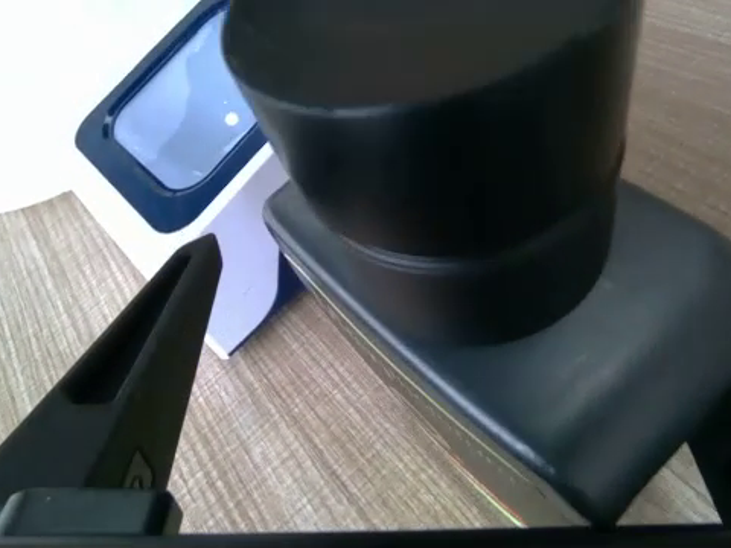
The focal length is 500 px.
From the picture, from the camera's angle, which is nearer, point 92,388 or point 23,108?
point 92,388

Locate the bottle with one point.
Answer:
(500,229)

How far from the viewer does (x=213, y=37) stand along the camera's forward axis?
17.8 centimetres

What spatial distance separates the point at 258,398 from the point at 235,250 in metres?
0.053

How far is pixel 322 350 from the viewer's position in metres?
0.174

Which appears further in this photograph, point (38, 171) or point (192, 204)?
point (38, 171)

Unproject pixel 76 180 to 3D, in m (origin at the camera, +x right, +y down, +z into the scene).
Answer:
(-0.106, -0.034, 0.183)

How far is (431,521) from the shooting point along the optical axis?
13.9 centimetres

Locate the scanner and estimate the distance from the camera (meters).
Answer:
(201, 145), 0.157 meters

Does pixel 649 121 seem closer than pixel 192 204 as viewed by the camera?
No

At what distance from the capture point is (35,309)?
22.2cm

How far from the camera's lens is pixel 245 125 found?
0.493 feet

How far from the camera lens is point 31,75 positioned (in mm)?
198

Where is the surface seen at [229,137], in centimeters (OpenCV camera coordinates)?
(-4.1, -4.1, 15.2)

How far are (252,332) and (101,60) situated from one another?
13.4 cm

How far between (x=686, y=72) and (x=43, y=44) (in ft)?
0.823

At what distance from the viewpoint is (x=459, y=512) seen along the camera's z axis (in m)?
0.137

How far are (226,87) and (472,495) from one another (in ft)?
0.483

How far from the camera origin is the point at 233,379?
17.7 cm
